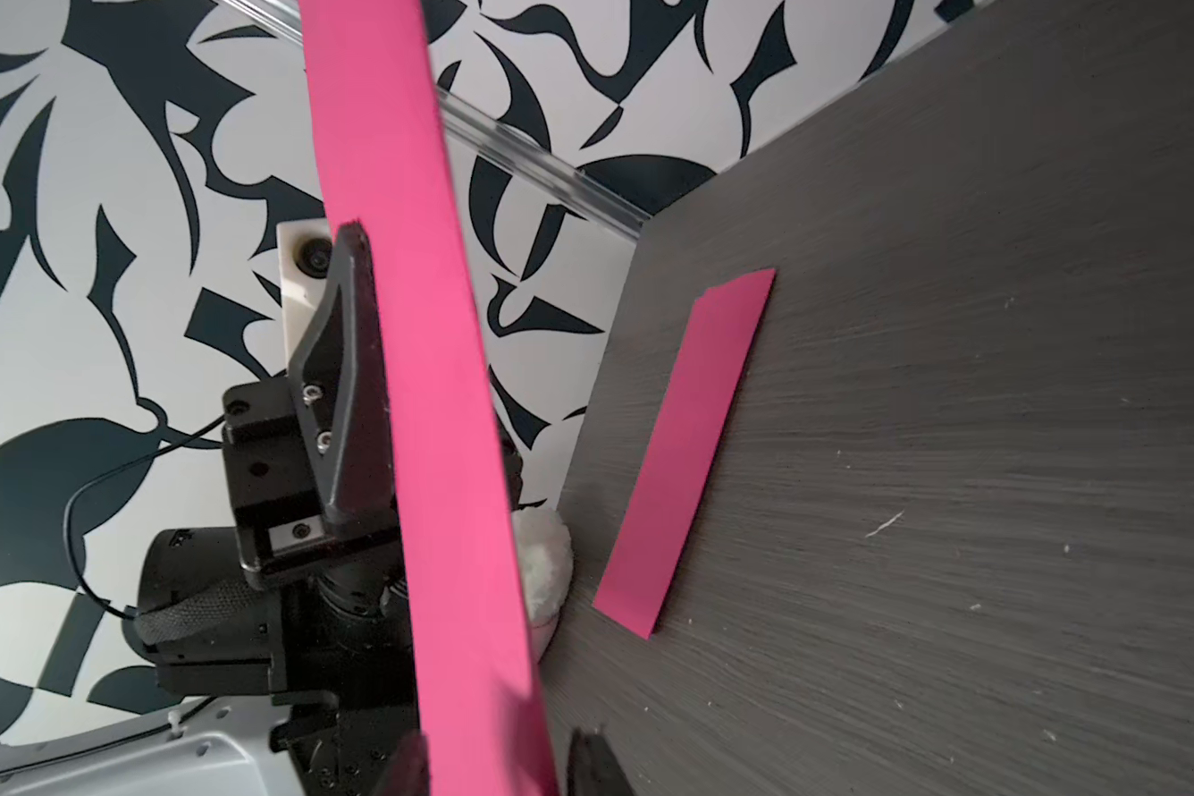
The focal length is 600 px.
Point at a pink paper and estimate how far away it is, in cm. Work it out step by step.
Location: (728, 308)
Opposite edges: (622, 624), (739, 277)
Span in pixels = √((739 - 622)² + (624 - 277)²) = 366 px
Real span ≈ 30.9 cm
Distance = focal length × real span / span in pixels = 600 × 30.9 / 366 = 50.7 cm
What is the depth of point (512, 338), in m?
0.781
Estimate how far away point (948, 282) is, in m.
0.349
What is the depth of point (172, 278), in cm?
65.0
